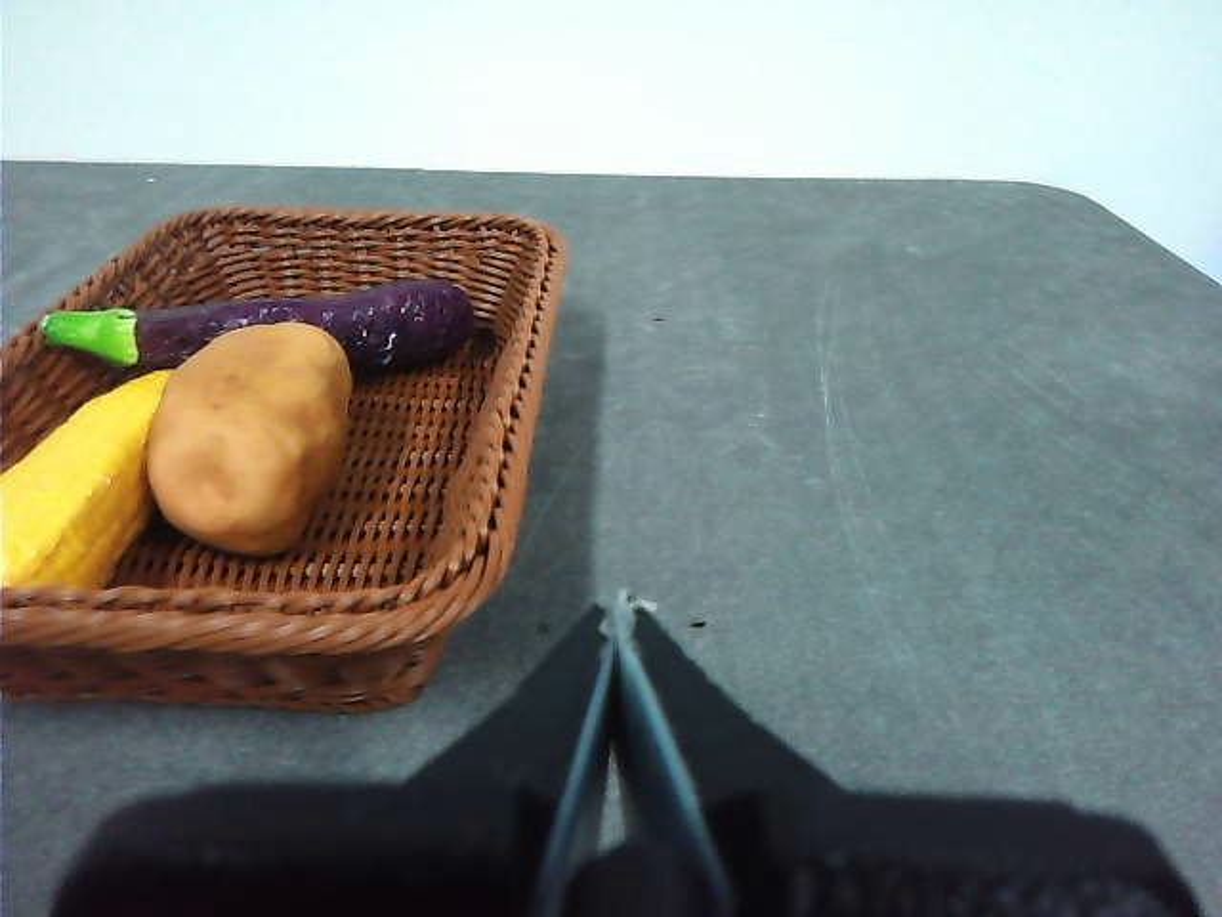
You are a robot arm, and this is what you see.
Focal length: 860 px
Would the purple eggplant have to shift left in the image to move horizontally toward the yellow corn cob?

yes

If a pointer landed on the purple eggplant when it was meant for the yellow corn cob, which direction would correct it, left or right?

left

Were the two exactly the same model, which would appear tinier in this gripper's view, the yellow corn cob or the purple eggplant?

the purple eggplant

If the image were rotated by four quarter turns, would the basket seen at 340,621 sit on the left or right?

left

